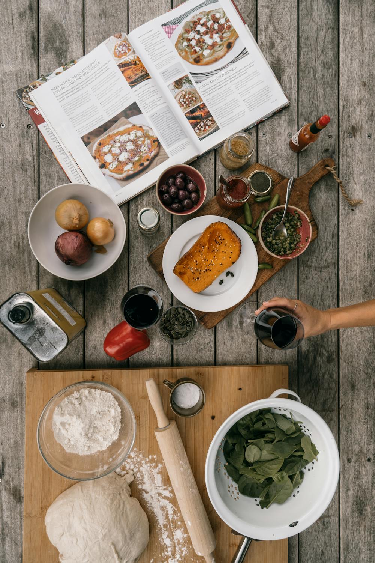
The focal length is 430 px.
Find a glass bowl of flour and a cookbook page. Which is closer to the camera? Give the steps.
Glass bowl of flour: at (86, 431), depth ≈ 79.4 cm
Cookbook page: at (114, 119), depth ≈ 89.7 cm
Depths: 79.4 < 89.7
Closer to the camera: glass bowl of flour
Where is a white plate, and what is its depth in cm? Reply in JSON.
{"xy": [215, 289], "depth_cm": 87.7}
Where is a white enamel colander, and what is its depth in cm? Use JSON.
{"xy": [299, 498], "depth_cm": 77.7}
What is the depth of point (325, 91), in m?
0.928
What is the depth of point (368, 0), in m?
0.930
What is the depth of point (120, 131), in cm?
89.5
